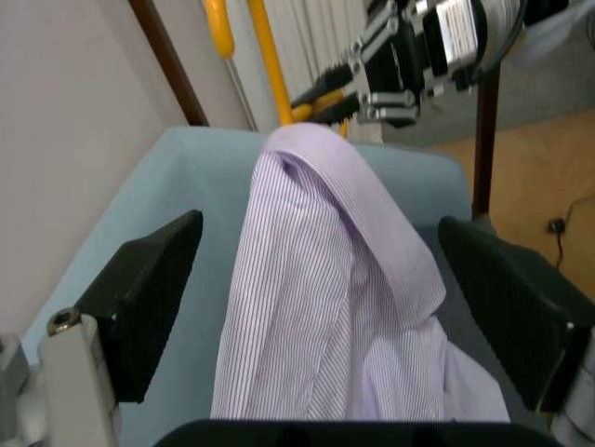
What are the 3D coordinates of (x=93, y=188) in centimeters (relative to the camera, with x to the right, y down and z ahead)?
(-40.3, -5.5, 59.6)

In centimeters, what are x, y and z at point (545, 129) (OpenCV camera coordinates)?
(106.6, -30.5, 127.3)

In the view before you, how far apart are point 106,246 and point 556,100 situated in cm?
176.7

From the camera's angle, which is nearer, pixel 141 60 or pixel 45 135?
pixel 45 135

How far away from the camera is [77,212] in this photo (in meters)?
0.560

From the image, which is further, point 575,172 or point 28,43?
point 575,172

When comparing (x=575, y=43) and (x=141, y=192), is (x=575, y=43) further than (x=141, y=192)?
Yes

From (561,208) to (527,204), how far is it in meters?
0.095

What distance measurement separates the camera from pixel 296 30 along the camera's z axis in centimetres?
105.2

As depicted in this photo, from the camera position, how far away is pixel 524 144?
1.271 m

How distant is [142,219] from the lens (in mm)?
612

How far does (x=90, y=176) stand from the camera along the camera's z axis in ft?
1.951

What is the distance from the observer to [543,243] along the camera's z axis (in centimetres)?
102.3

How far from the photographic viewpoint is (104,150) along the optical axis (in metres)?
0.632

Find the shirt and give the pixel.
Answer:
[307, 326]

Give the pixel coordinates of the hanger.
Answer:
(271, 65)

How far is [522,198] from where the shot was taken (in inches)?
44.79

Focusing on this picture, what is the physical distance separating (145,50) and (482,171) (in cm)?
96.7

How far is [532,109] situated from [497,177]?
1.221 feet
